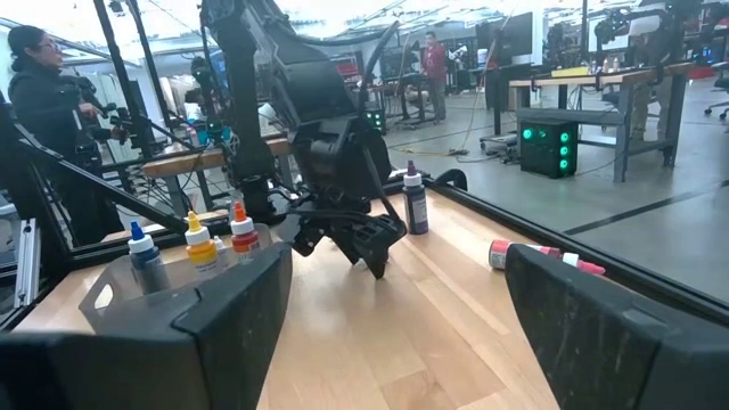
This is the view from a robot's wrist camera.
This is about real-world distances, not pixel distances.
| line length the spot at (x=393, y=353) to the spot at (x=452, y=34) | 470.0 cm |
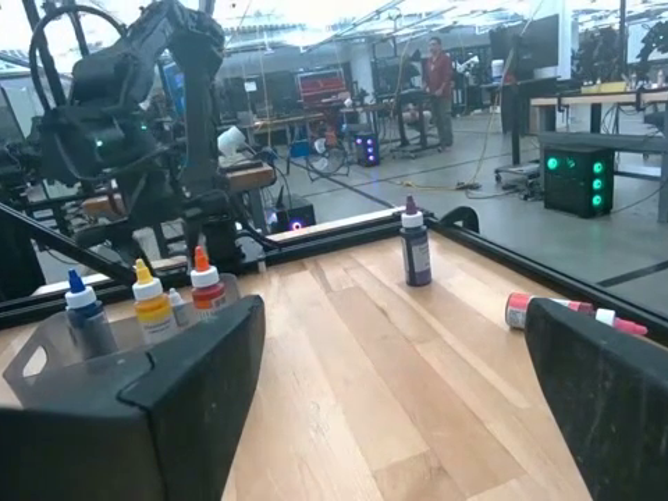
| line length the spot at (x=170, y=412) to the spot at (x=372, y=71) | 486.2 cm |
